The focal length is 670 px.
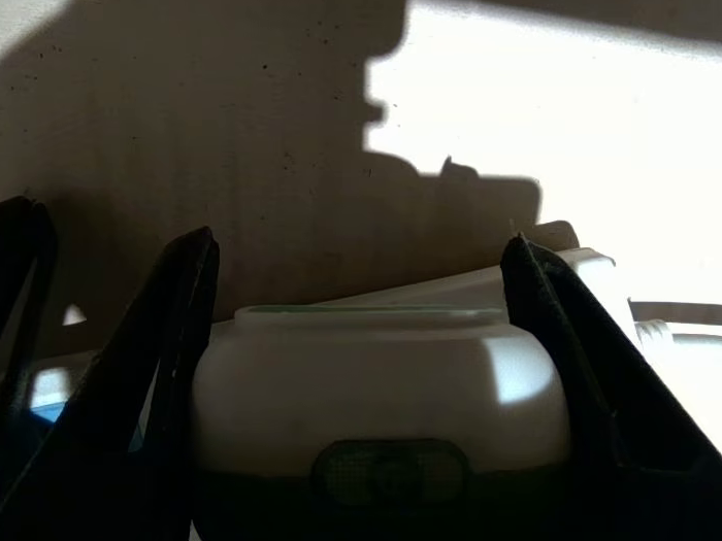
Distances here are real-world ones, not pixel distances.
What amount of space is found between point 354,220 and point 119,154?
70mm

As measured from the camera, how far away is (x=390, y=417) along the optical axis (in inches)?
3.01

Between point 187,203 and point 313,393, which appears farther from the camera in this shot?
point 187,203

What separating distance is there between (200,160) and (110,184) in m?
0.030

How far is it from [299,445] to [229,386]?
0.035ft

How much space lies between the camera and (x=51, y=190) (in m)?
0.193

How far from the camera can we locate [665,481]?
0.238 feet

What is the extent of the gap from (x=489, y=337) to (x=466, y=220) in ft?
0.354

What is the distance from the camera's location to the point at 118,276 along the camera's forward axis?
205 millimetres

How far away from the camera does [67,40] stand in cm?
17.2

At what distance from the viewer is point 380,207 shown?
188 millimetres

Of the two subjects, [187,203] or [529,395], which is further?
[187,203]

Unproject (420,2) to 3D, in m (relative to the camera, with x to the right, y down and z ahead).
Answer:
(0.014, -0.063, 0.158)

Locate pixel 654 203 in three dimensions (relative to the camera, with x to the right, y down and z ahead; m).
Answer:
(0.076, -0.017, 0.180)

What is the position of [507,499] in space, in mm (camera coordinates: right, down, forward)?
(17, 26, 77)

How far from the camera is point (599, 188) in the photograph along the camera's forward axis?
0.180 meters

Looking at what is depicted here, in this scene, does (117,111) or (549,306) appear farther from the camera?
(117,111)

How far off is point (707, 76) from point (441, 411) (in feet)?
0.423

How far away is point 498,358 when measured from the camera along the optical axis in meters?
0.082

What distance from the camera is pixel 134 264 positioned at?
0.663 ft
